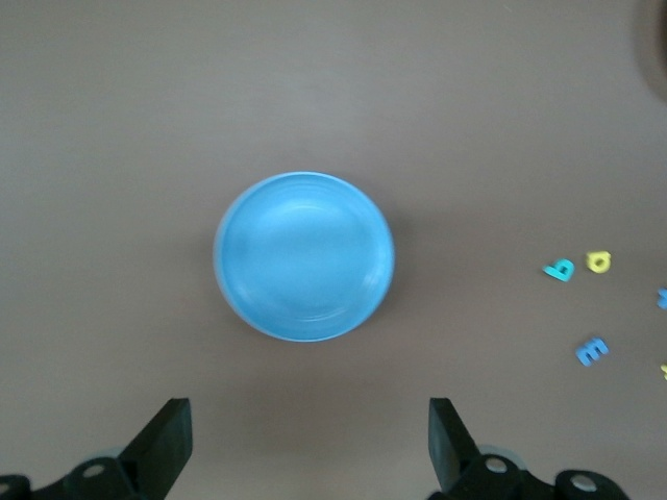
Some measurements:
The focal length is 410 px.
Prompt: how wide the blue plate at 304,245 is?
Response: about 19.9 cm

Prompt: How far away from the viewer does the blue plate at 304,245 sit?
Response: about 46.9 cm

